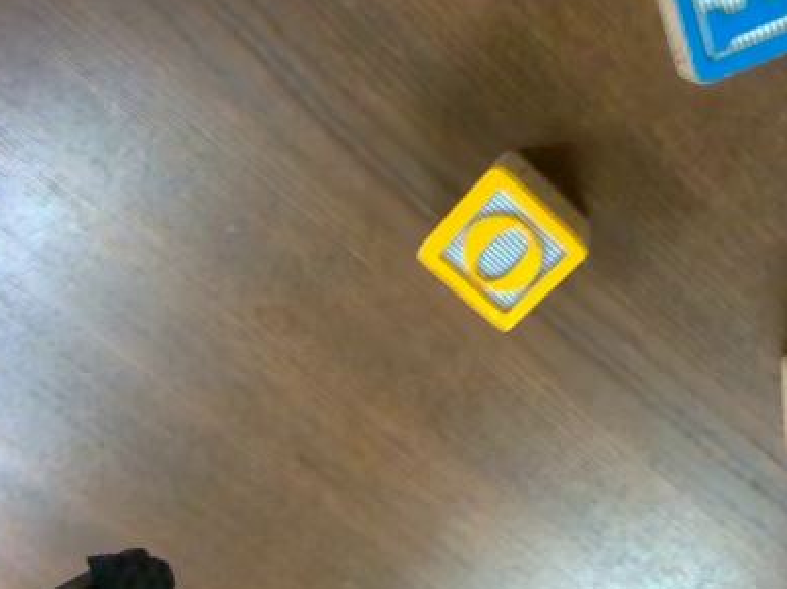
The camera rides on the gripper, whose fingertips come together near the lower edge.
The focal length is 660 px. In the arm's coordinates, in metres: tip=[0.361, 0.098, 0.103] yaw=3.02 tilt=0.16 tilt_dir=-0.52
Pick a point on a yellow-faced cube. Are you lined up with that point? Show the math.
Yellow-faced cube: pixel (502, 249)
Where the gripper would land: (547, 320)
Offset right in the image ≈ -0.010 m
Offset up in the image ≈ 0.029 m
Image right, in the arm's axes = (cos(yaw), sin(yaw)) = (cos(3.02), sin(3.02)) = (-0.993, 0.121)
Image up, in the arm's axes = (-sin(yaw), cos(yaw)) = (-0.121, -0.993)
Move = offset right · image right + offset up · image up = -0.010 · (-0.993, 0.121) + 0.029 · (-0.121, -0.993) = (0.006, -0.030) m
Goal = tip + move = (0.361, 0.098) + (0.006, -0.030) = (0.367, 0.068) m
Distance to move = √(0.006² + (-0.030)²) = 0.031 m
Lined up (within 0.02 m)? 0.031 ≥ 0.02, so no
